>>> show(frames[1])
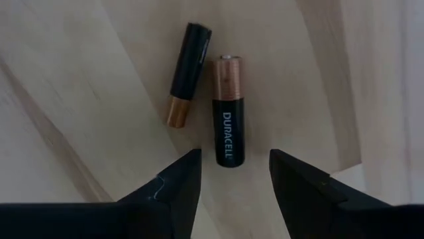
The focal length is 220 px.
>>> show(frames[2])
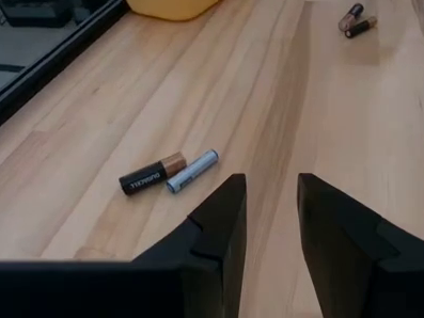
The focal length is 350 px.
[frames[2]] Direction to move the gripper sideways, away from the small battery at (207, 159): right.
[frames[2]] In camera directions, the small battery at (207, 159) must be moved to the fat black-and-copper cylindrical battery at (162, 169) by 1.3 in to the left, 0.3 in down and 0.2 in back.
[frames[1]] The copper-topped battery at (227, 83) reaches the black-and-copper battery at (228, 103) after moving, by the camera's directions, 0.0 in to the right, 0.3 in down and 0.1 in forward.
